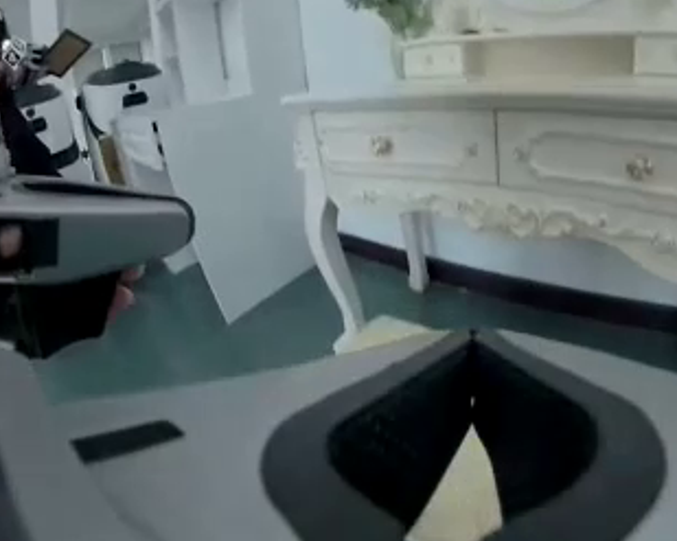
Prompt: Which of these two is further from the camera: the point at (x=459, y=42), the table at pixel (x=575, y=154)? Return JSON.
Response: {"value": "point at (x=459, y=42)"}

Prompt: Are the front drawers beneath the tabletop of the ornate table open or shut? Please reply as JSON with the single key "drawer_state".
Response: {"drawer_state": "shut"}

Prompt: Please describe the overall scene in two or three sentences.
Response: The view shows a room with a green floor, in which an ornate cream-coloured table with carved trim and curved legs stands against a pale wall. Grey and black gripper equipment fills the foreground, and part of another device, with a hand visible beside it, appears at the left. Further white and black equipment stands in the background, and some green foliage is visible near the top.

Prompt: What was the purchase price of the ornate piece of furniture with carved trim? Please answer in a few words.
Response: The photo cannot tell.

